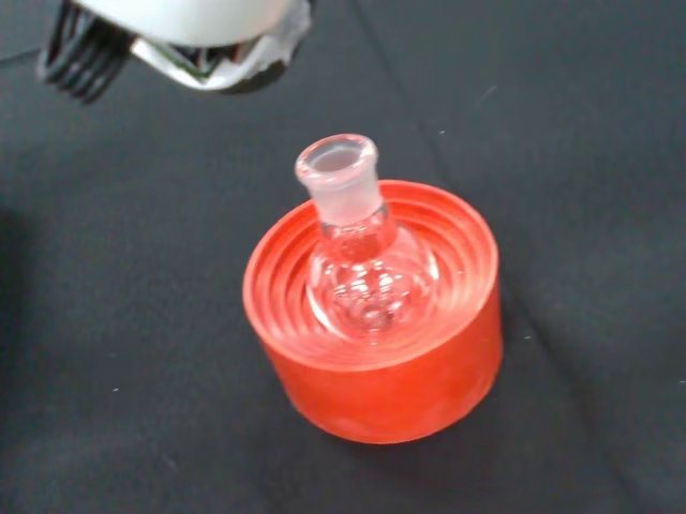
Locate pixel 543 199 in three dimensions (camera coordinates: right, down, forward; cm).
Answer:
(9.4, -2.8, 31.4)

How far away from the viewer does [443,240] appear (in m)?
0.26

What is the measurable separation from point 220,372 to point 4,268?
149 mm

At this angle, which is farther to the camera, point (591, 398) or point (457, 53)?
point (457, 53)

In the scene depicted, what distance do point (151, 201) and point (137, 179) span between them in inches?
0.97

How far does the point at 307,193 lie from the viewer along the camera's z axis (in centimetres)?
34.7

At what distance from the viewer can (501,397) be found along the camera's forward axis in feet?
0.82

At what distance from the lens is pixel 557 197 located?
313 millimetres

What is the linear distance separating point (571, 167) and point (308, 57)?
194 mm

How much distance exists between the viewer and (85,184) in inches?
15.11

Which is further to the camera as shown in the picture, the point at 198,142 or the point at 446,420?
the point at 198,142

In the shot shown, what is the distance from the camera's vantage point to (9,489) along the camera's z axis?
0.26 metres

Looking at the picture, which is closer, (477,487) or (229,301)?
(477,487)

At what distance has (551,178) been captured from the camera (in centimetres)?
32.2

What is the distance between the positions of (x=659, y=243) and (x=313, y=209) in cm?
15.1

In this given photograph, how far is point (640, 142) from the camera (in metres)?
0.33

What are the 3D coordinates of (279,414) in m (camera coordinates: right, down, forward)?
(-0.027, 0.063, 0.263)

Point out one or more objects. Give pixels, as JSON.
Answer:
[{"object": "small clear round-bottom flask", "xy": [364, 269]}, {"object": "red ribbed ring stand", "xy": [375, 365]}]
